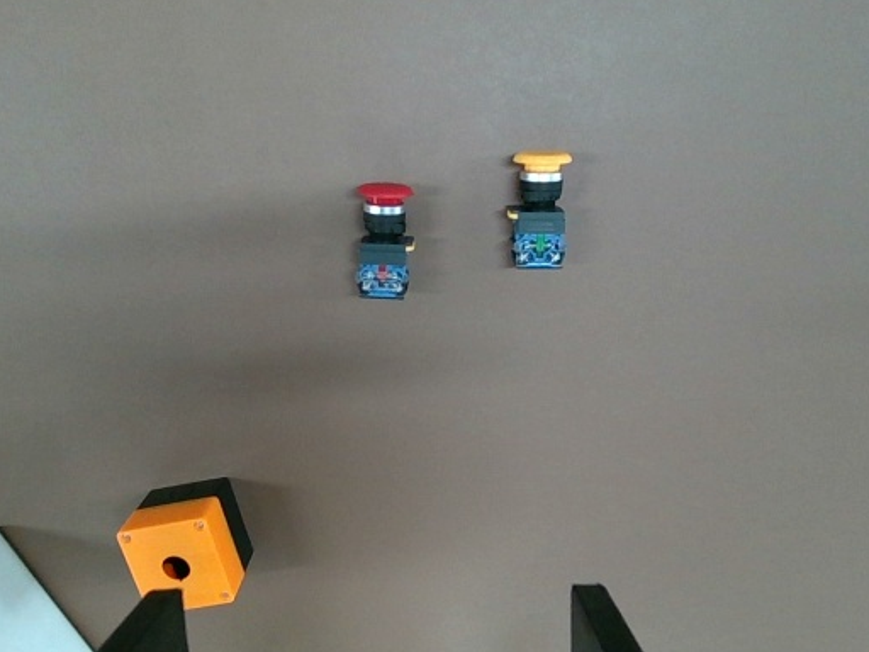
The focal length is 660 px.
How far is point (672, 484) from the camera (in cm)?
54.1
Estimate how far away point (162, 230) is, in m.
0.477
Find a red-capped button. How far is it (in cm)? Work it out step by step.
Location: (381, 194)
Edge pixels: (360, 193), (413, 193)
Size in pixels = 413 - 360 = 53 px
Real size ≈ 3.5 cm
Depth = focal length * real size / size in pixels = 660 * 3.5 / 53 = 43.6 cm
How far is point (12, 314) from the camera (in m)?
0.500
